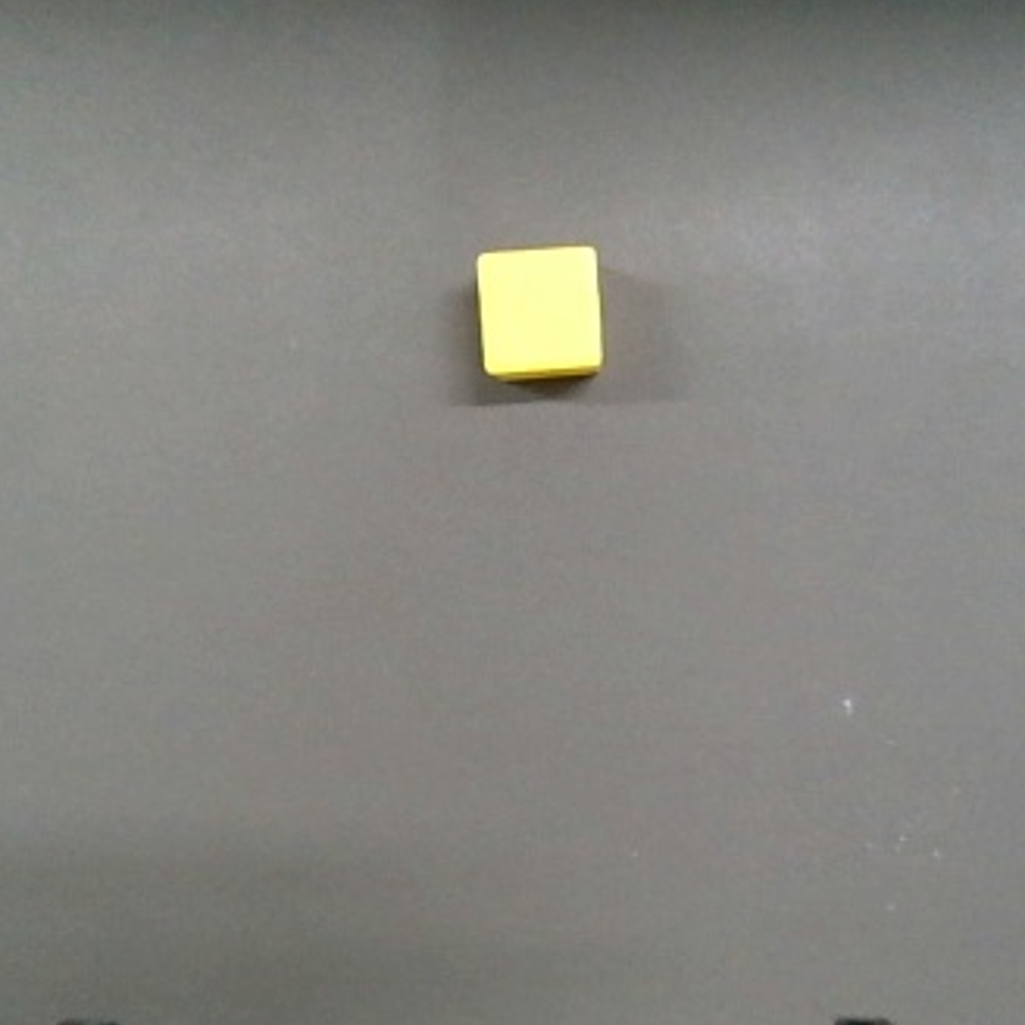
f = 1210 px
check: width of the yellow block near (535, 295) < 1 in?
No.
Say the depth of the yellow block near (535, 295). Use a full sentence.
The z-distance from the camera to the yellow block near (535, 295) is 50.9 cm.
